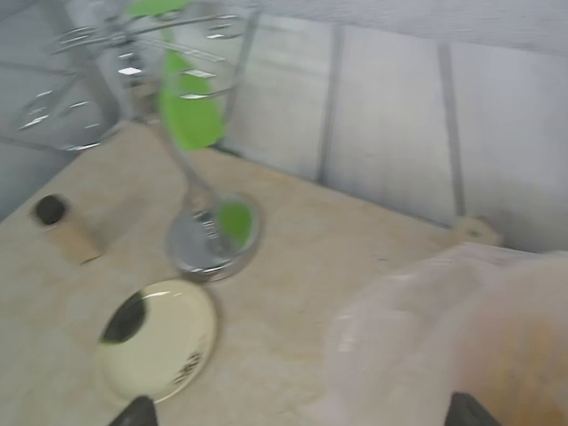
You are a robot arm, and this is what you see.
With respect to the fingers, the cream plate at pixel x=154, y=363 is located on the left.
The forward offset of the cream plate at pixel x=154, y=363 from the gripper's fingertips along the gripper's axis is 25.4 cm.
